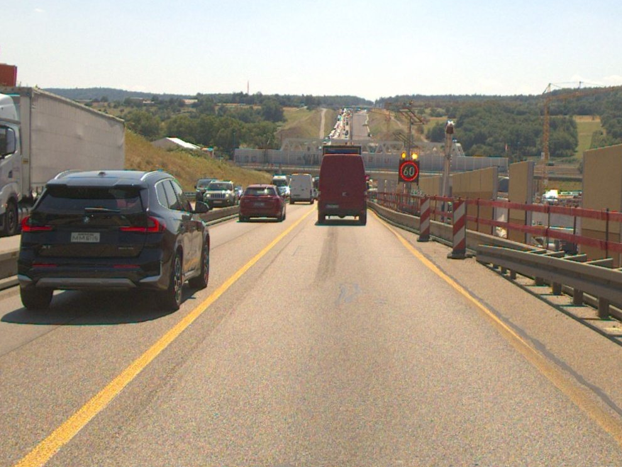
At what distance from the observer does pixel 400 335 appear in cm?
1036

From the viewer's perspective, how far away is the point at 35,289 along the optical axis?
11.0 m

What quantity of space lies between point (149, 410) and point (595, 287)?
6.08 m

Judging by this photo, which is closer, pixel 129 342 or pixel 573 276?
pixel 129 342

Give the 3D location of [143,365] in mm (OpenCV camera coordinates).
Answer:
(-1397, 1049, 8663)

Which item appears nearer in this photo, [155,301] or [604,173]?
[155,301]

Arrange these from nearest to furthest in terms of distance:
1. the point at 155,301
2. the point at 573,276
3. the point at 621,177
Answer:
the point at 155,301 < the point at 573,276 < the point at 621,177

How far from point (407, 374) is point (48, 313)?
5.30 metres

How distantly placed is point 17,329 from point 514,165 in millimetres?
38657

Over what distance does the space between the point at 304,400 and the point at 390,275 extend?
10.3 metres

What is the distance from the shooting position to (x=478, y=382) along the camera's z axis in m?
7.90

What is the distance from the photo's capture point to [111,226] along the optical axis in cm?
1111

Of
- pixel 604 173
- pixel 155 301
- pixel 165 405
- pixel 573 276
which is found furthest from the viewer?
pixel 604 173

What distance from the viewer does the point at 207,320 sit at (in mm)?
11443

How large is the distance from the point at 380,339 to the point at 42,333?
349 cm

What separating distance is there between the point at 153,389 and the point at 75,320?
4.11 meters

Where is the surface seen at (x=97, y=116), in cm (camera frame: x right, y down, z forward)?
(-790, -413, 3794)

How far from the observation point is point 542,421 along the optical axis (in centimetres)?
672

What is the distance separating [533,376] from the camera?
26.8ft

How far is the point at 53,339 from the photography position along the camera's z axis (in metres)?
10.1

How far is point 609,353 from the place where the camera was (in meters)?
9.34

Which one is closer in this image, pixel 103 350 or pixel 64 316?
pixel 103 350

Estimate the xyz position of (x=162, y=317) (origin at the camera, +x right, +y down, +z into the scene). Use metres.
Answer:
(-1.68, 0.90, 11.71)
